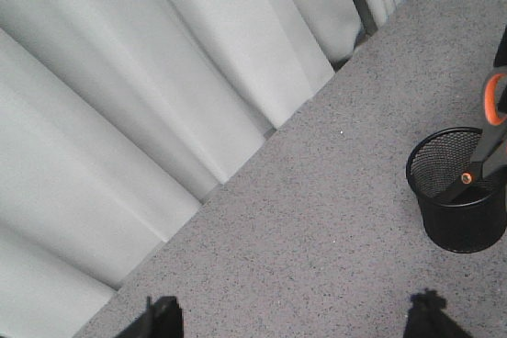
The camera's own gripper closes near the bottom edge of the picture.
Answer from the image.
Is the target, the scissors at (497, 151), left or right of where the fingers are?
From what I can see, right.

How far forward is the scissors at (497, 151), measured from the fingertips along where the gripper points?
27.0 centimetres in the pointing direction.

